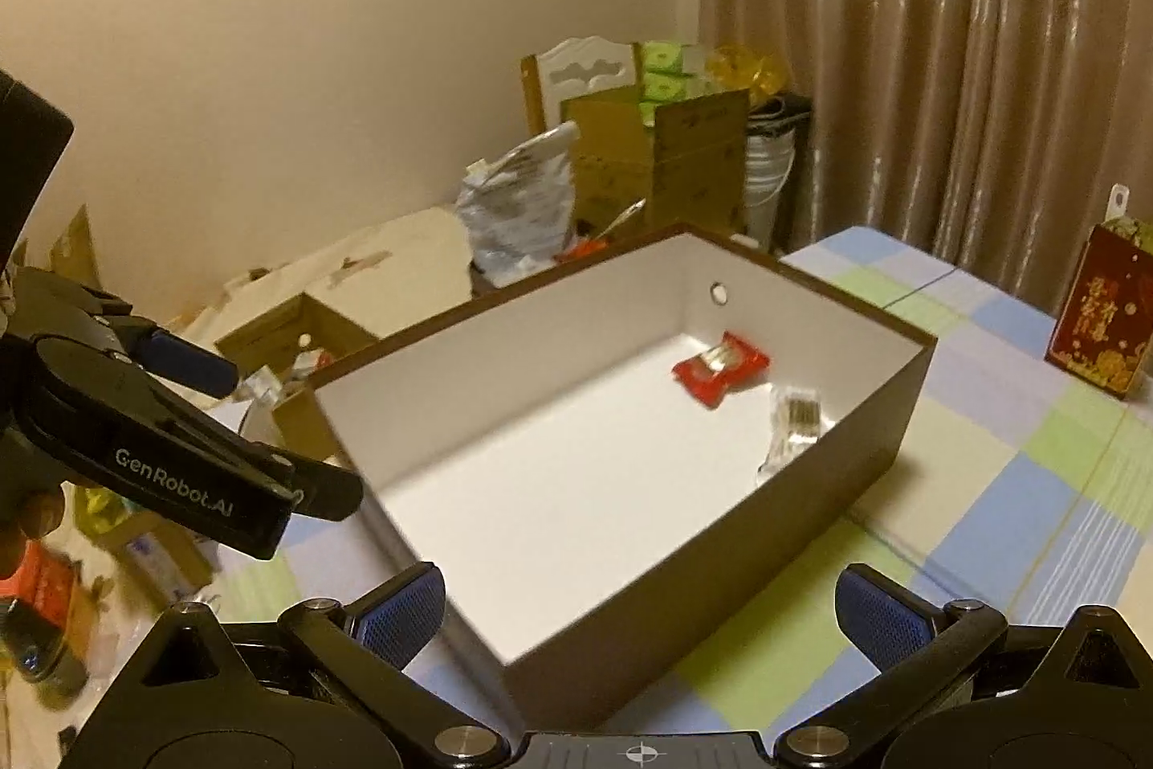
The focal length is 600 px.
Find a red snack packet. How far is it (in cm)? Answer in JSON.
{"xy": [720, 367], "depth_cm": 51.0}
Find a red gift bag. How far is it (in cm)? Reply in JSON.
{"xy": [1111, 311], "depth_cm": 46.8}
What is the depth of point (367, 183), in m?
1.53
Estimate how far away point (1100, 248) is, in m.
0.45
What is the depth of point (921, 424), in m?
0.49
